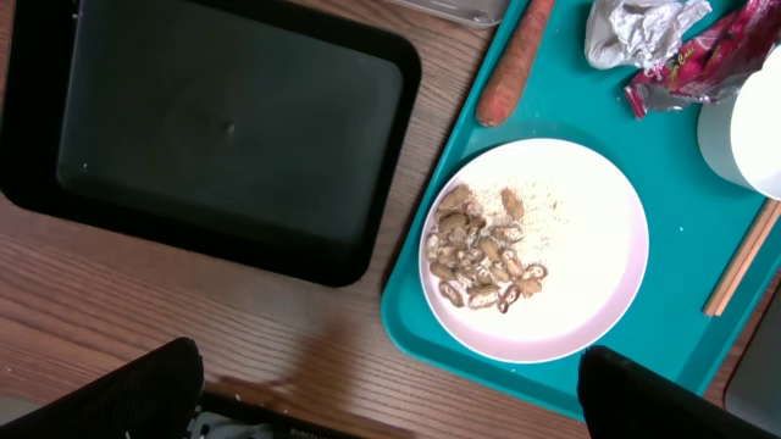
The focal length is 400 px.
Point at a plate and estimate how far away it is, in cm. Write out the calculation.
Position in the image: (583, 224)
Edge pixels: (450, 334), (616, 167)
Apparent size = √((616 - 450)² + (334 - 167)²) = 235 px
Physical size ≈ 18.8 cm
Distance from the camera = focal length × physical size / apparent size = 400 × 18.8 / 235 = 32.0 cm
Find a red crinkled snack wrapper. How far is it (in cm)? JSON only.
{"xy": [701, 77], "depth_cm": 28.9}
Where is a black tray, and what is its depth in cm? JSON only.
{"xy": [208, 114], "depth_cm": 30.6}
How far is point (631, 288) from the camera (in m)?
0.331
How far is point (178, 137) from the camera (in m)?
0.308
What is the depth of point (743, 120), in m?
0.280
